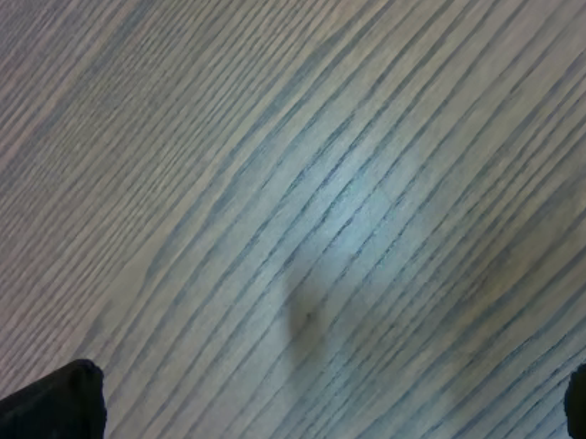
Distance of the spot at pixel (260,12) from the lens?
about 21.2 cm

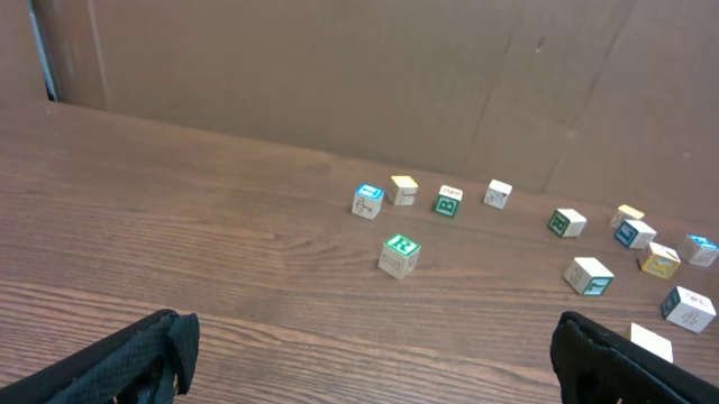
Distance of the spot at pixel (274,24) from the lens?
about 54.1 cm

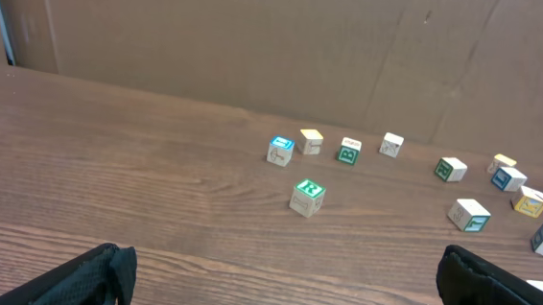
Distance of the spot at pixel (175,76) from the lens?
about 61.9 cm

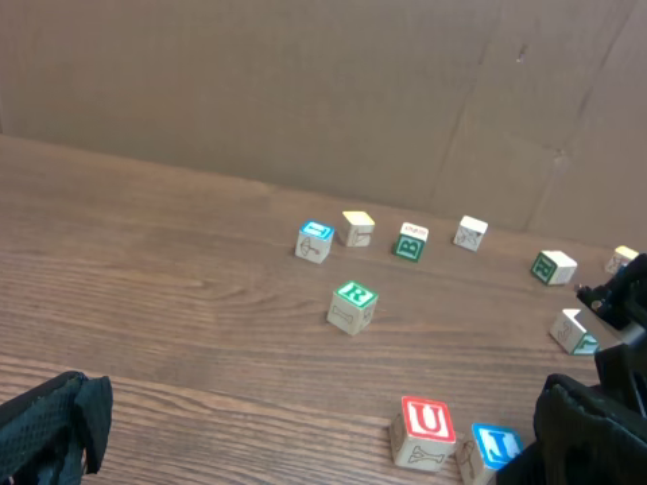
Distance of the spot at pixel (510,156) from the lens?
about 58.8 cm

